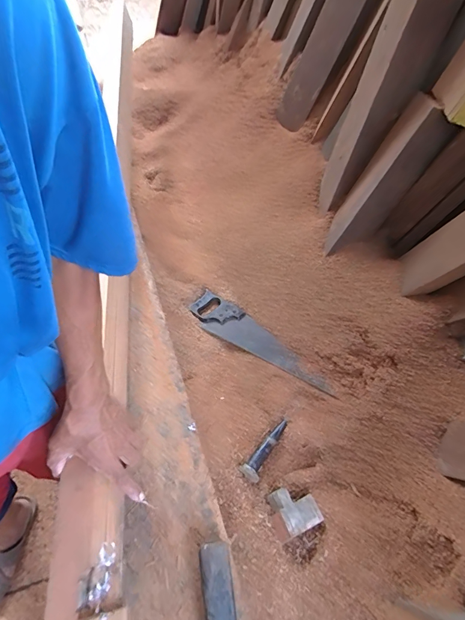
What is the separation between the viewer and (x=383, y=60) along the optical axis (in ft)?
2.46

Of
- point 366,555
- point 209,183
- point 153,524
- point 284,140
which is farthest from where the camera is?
point 209,183

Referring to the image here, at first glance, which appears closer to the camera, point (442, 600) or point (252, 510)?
point (442, 600)

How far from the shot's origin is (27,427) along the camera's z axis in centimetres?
49.9

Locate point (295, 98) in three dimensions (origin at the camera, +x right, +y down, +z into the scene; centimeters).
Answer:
(18.7, -62.2, 107.1)

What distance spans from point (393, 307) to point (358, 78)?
0.53 meters

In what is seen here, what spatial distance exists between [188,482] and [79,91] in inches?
21.46

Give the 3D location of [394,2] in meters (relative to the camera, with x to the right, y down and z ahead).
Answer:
(0.303, -0.576, 0.680)

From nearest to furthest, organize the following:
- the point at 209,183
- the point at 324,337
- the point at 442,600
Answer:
the point at 442,600, the point at 324,337, the point at 209,183

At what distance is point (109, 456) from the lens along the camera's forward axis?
0.49 metres

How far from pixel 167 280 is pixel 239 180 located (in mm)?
434

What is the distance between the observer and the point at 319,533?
0.76 meters

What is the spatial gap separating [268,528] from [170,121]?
4.987 feet

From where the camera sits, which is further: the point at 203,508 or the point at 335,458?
the point at 335,458

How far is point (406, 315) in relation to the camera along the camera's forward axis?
0.79 metres

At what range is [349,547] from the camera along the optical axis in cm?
73.6

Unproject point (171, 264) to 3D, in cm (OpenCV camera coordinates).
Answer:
(-17.2, -13.0, 102.7)

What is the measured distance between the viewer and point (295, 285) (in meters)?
0.97

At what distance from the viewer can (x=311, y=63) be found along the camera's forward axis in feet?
3.27

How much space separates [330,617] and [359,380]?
0.46 meters

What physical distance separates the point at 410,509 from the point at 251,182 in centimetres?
95.6

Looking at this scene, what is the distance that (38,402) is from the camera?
50.1cm

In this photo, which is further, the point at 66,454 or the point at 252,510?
the point at 252,510
